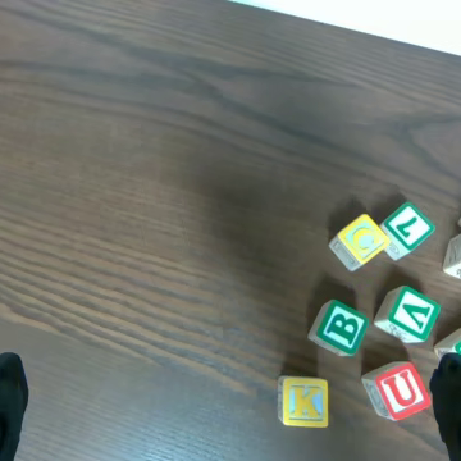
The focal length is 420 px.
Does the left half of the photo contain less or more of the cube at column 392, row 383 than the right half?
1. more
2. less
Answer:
2
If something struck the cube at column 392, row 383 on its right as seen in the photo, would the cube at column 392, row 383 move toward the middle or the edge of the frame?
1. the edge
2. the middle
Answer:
2
